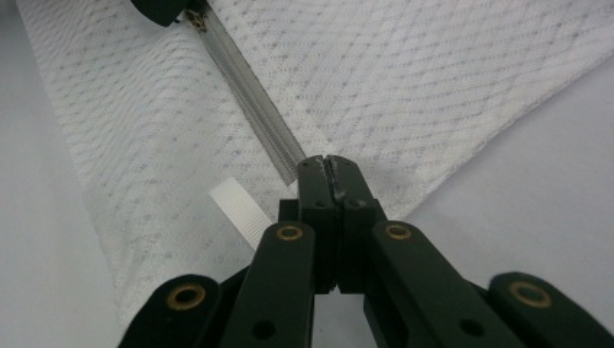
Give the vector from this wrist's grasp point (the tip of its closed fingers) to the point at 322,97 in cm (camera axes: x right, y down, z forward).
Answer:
(-0.2, -3.8, 1.9)

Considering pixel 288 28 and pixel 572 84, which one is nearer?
pixel 572 84

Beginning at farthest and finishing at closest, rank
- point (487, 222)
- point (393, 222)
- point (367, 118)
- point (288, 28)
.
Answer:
1. point (288, 28)
2. point (367, 118)
3. point (487, 222)
4. point (393, 222)

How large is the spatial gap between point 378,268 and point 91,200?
0.124m

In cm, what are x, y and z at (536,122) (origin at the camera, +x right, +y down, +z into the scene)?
(8.2, -1.8, 11.1)

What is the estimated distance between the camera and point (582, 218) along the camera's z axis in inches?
3.80

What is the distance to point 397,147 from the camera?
0.379 feet

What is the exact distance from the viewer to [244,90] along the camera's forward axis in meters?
0.137

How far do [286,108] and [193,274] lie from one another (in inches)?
3.30

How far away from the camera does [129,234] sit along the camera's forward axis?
0.338 feet

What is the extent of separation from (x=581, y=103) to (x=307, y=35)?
4.31 inches

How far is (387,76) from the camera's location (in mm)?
130

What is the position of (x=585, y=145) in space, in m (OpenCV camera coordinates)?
(0.093, -0.009, 0.105)

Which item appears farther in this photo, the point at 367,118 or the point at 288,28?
the point at 288,28

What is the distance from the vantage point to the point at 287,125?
0.119m

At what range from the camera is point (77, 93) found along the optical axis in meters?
0.159

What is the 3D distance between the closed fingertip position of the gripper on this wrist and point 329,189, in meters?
0.031

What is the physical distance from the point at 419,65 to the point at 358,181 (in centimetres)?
7.3

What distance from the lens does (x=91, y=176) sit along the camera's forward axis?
0.136 meters

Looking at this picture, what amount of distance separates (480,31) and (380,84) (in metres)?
0.048

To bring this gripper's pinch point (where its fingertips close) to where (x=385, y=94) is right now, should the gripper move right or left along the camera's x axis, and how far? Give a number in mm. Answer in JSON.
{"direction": "right", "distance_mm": 23}

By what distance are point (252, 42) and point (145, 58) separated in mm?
56

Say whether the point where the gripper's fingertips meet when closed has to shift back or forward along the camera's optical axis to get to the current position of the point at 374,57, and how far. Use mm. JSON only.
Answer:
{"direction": "forward", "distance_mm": 22}

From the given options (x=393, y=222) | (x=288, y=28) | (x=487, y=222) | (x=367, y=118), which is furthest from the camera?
(x=288, y=28)

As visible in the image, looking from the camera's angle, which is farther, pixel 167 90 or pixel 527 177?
pixel 167 90

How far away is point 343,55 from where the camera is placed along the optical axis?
0.452 feet

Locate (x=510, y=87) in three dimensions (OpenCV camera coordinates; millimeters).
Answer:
(77, -32, 117)
